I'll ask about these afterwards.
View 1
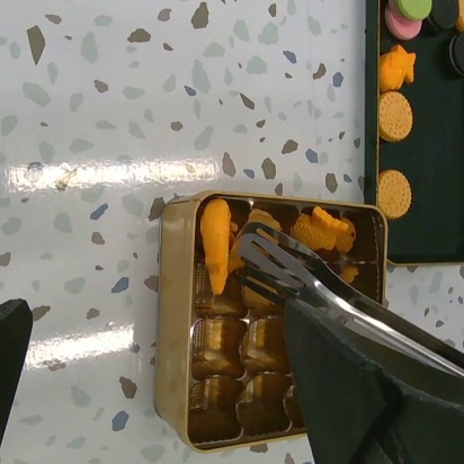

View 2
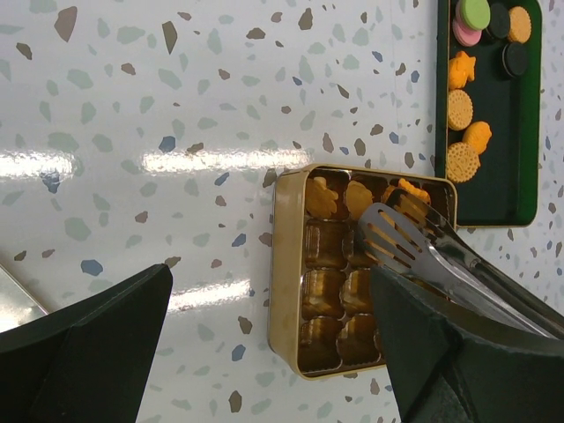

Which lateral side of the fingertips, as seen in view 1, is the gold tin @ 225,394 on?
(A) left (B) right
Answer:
B
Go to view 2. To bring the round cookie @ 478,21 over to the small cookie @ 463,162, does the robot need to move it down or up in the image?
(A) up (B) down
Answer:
B
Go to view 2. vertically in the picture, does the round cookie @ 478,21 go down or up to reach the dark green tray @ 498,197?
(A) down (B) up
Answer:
A
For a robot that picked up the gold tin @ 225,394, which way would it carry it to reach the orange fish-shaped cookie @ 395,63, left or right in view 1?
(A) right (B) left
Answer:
A
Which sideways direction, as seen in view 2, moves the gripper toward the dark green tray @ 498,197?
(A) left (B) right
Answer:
B
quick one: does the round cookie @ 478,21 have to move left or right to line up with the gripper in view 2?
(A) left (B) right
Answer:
A
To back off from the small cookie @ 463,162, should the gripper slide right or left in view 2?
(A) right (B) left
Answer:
B
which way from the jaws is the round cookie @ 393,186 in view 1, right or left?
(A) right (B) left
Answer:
A
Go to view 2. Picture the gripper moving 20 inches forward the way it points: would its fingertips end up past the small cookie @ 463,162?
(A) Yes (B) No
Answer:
A
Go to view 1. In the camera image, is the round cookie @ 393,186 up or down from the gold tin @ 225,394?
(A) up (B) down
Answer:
A
